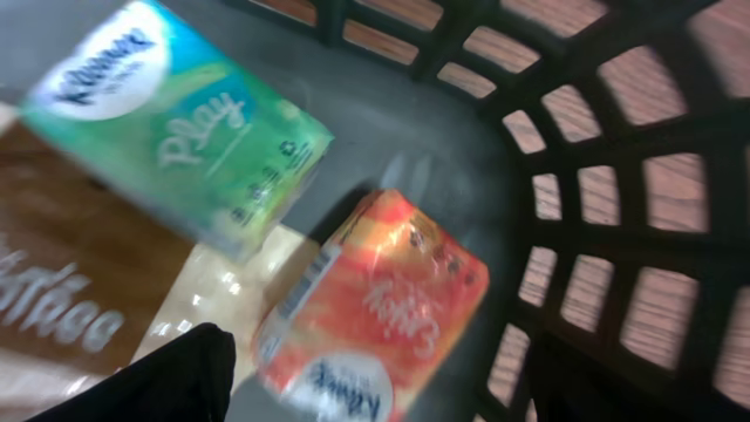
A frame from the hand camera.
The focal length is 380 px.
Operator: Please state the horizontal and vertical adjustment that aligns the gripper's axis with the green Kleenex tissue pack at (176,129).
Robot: left 5.8 cm / up 4.5 cm
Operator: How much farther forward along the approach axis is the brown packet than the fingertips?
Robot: 1.8 cm
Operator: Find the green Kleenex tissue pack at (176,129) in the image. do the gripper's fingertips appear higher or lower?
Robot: lower
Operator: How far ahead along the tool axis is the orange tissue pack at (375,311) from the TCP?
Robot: 2.7 cm
